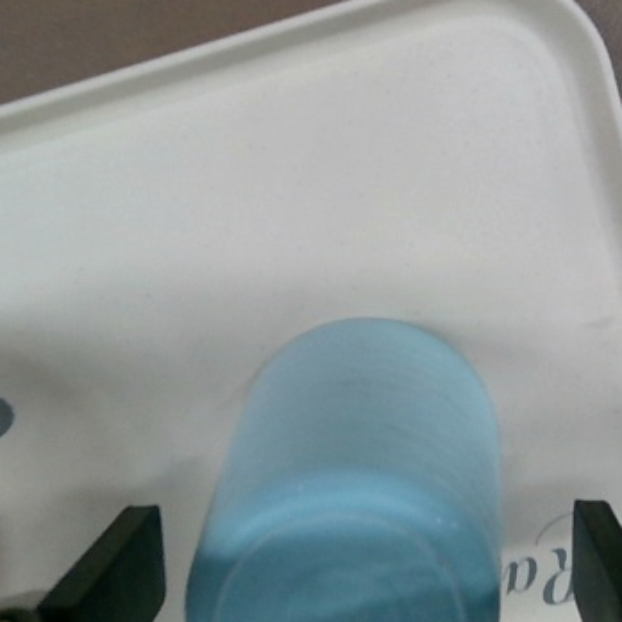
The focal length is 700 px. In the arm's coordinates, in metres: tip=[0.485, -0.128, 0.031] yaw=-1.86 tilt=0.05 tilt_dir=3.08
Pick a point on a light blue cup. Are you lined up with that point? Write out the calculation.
Light blue cup: at (347, 558)
Where the gripper would land: (371, 516)
Error right in the image ≈ -0.001 m
Error up in the image ≈ 0.017 m (measured in the arm's xy plane; from this camera angle, the point appears below the landing spot)
Image right, in the arm's axes = (cos(yaw), sin(yaw)) = (cos(-1.86), sin(-1.86)) = (-0.285, -0.958)
Image up, in the arm's axes = (-sin(yaw), cos(yaw)) = (0.958, -0.285)
Move = error right · image right + error up · image up = -0.001 · (-0.285, -0.958) + 0.017 · (0.958, -0.285) = (0.017, -0.004) m
New position = tip + move = (0.485, -0.128) + (0.017, -0.004) = (0.502, -0.132) m
Length of the move = √(0.017² + (-0.004)²) = 0.017 m
Lined up (within 0.02 m)? 0.017 < 0.02, so yes
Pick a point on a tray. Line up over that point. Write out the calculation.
Tray: at (84, 260)
Where the gripper would land: (371, 516)
Error right in the image ≈ -0.079 m
Error up in the image ≈ 0.059 m
Image right, in the arm's axes = (cos(yaw), sin(yaw)) = (cos(-1.86), sin(-1.86)) = (-0.285, -0.958)
Image up, in the arm's axes = (-sin(yaw), cos(yaw)) = (0.958, -0.285)
Move = error right · image right + error up · image up = -0.079 · (-0.285, -0.958) + 0.059 · (0.958, -0.285) = (0.079, 0.059) m
New position = tip + move = (0.485, -0.128) + (0.079, 0.059) = (0.564, -0.069) m
Length of the move = √(0.079² + 0.059²) = 0.099 m
Lined up before moving (within 0.02 m)? 0.099 ≥ 0.02, so no
